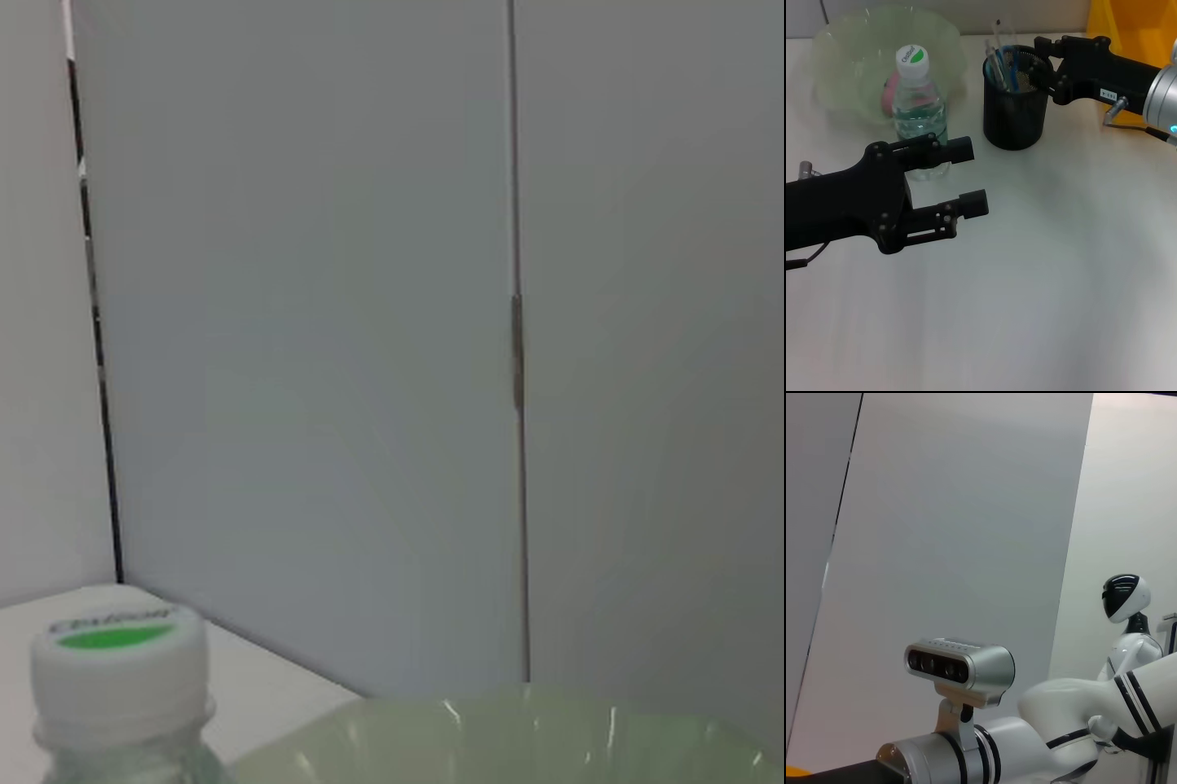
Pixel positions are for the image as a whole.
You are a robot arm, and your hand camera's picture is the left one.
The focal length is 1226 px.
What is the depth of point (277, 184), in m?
0.614
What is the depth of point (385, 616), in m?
0.602
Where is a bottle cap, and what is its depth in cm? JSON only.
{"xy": [118, 665], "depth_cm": 22.3}
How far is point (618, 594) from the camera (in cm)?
47.9
